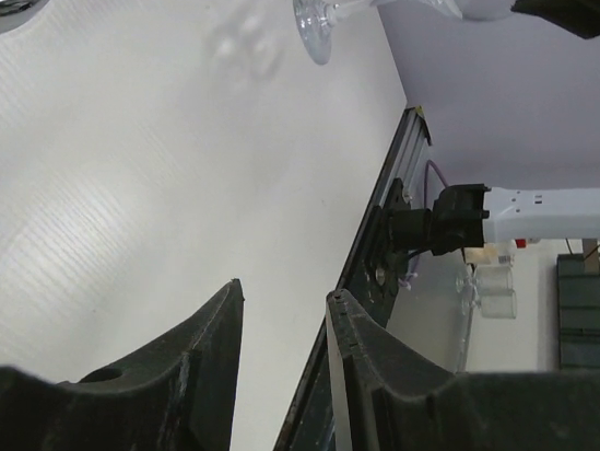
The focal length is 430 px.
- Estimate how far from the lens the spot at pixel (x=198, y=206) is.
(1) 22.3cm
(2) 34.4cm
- 2
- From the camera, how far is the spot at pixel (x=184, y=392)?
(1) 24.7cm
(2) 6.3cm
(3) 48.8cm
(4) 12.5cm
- 2
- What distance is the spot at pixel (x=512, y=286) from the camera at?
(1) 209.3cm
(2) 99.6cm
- 2
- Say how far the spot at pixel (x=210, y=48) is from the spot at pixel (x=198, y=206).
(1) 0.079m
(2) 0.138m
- 2
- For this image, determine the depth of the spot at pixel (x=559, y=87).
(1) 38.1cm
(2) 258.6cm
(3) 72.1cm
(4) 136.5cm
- 3
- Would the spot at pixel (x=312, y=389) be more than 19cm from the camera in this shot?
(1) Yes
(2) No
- 1
